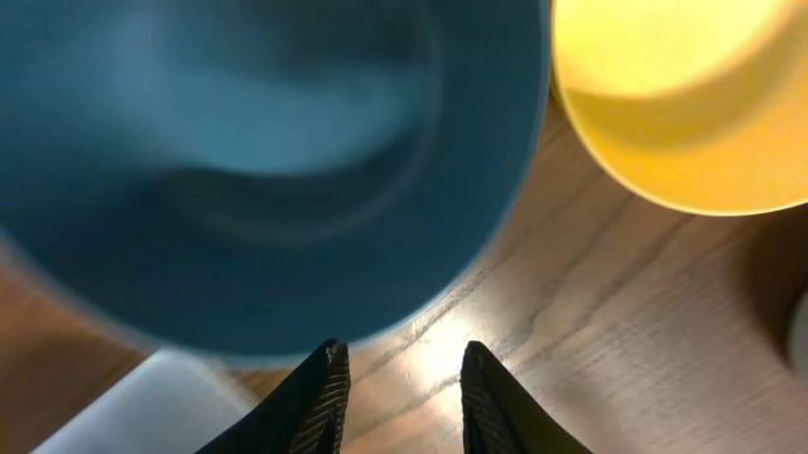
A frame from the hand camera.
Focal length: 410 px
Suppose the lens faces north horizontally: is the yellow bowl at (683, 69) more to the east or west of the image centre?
east
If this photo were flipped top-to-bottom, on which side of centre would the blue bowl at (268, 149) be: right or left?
left
